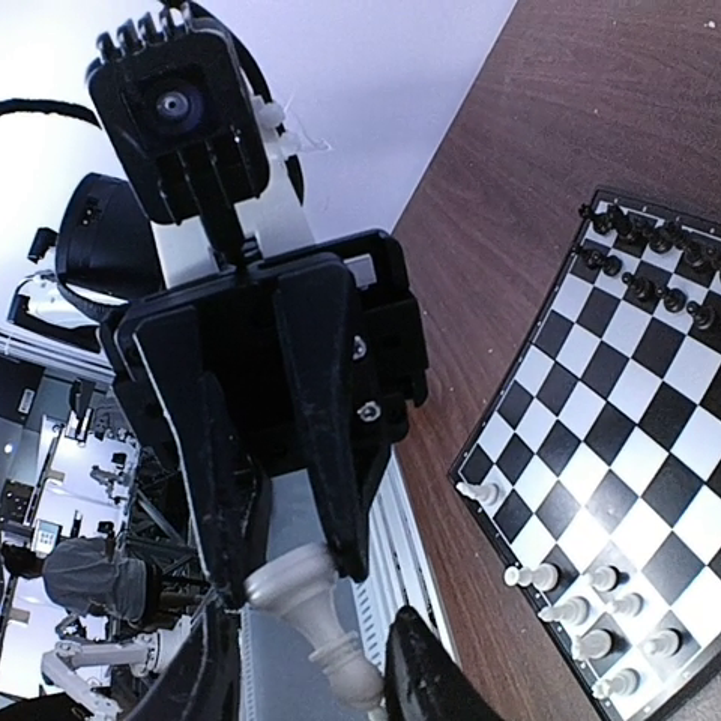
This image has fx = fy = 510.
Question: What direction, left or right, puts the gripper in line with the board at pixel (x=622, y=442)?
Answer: Right.

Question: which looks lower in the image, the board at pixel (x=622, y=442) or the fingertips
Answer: The fingertips.

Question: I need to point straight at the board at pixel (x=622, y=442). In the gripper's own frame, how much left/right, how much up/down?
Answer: Right: 7.8 inches, then down: 2.8 inches.

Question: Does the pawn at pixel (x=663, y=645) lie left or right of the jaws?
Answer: Right.

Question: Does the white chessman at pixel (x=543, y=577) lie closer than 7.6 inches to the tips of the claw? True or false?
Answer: False.

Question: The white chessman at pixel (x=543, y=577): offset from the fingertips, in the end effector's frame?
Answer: Right: 6.1 inches, then down: 6.3 inches, then forward: 5.7 inches.

